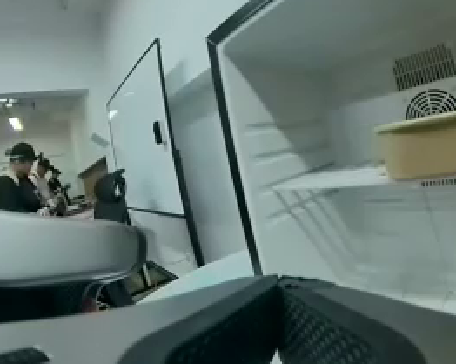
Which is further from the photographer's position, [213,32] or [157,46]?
[157,46]

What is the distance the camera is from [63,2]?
8.396 ft

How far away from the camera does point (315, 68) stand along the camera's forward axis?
39.0 centimetres

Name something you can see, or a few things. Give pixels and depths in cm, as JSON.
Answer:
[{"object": "tan container", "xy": [435, 141], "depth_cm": 15.8}]

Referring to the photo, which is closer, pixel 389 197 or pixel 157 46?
pixel 389 197

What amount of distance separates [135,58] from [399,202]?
81.35 inches

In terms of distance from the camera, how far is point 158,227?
2376mm

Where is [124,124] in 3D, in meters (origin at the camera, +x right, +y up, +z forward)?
(-0.752, 0.396, 1.837)

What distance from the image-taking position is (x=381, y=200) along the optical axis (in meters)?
0.380

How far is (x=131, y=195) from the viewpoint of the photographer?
2.009 meters

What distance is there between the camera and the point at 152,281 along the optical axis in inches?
94.22

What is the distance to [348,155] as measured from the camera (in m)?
0.407

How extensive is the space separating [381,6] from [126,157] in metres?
1.937

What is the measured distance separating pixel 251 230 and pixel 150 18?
5.786 feet

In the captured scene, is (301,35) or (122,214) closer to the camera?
(301,35)

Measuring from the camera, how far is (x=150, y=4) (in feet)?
5.025

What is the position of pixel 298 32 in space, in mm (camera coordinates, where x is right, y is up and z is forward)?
(80, 178, 271)

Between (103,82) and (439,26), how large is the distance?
10.506 feet
